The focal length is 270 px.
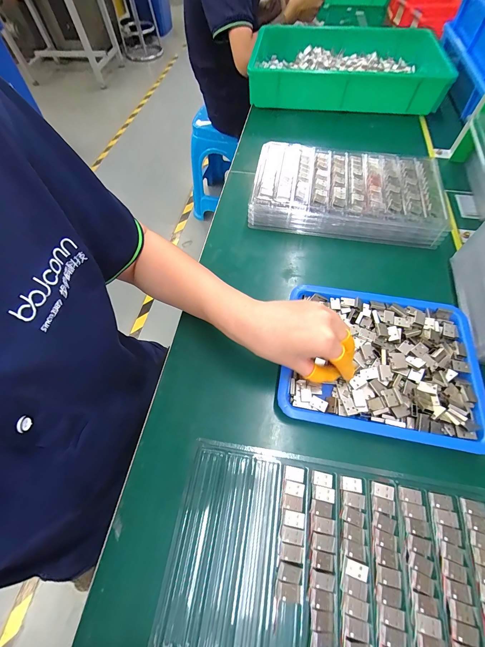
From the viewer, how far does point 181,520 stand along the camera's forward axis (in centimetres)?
26.3

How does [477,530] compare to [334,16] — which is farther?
[334,16]

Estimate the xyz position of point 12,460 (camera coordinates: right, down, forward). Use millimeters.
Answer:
(-150, 89, 175)

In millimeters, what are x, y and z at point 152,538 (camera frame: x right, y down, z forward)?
(-86, 205, 255)

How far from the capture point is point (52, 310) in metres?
0.200

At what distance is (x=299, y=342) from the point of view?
0.245 metres

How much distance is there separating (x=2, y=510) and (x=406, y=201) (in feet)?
1.832

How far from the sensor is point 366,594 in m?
0.226

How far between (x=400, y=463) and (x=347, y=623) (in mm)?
140

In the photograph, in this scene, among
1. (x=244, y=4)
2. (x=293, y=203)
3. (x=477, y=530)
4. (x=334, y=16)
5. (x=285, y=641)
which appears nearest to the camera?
(x=285, y=641)

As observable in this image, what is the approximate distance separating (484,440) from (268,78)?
0.761 metres

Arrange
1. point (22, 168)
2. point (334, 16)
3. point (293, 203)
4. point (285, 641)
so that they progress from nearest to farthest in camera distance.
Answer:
1. point (22, 168)
2. point (285, 641)
3. point (293, 203)
4. point (334, 16)

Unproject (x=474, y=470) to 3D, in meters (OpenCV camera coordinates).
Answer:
(0.240, 0.152, 0.278)

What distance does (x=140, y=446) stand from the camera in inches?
11.50

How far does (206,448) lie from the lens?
0.931 feet

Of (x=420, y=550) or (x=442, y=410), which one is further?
(x=442, y=410)

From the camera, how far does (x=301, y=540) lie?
0.800 feet

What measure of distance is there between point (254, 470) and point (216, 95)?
125.7 centimetres

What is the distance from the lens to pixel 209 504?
10.53 inches

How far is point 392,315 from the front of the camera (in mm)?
335

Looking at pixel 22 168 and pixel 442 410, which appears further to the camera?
pixel 442 410

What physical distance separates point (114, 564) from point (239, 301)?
10.61 inches

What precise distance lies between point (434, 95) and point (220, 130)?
0.817 meters
